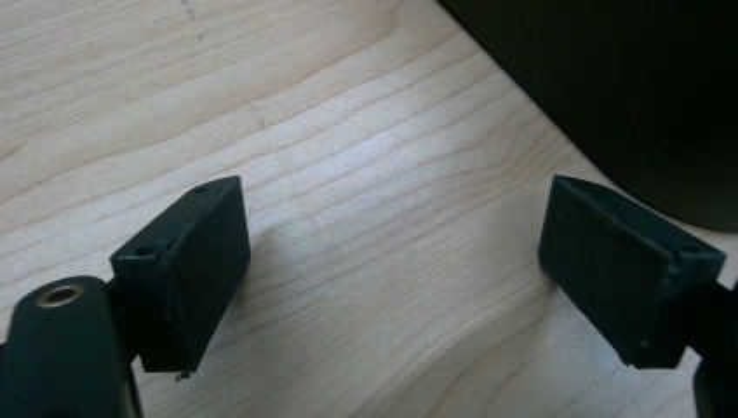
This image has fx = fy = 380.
Relative to the camera, point x=37, y=114 sits at a depth of 11.9 cm.
As far as I can tell, point x=376, y=129 is 11.7 cm from the camera.
From where the picture was taken, point x=395, y=208 is about 10.6 cm away.
Out of point x=700, y=67 and point x=526, y=96, the one further from the camera is point x=526, y=96.
The distance from point x=354, y=26 to point x=486, y=112 is 5.7 cm.
Along the camera's viewing axis, point x=354, y=26 is 13.6 cm out.
